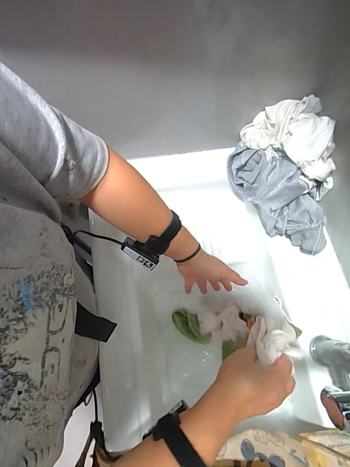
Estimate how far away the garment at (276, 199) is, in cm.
45.5
